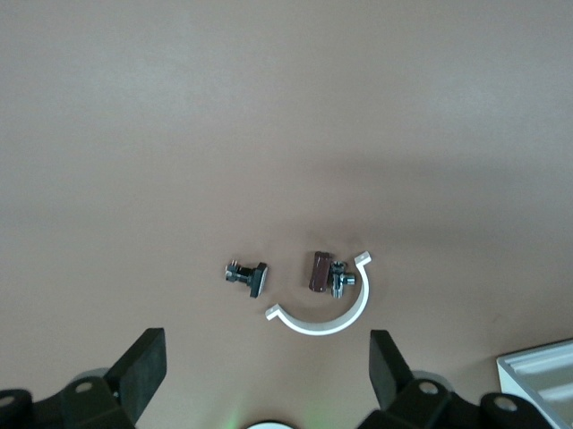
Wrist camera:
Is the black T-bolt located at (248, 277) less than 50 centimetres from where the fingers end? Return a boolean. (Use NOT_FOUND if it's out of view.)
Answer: true
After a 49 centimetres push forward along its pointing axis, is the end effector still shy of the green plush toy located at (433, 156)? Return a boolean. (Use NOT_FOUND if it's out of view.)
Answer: NOT_FOUND
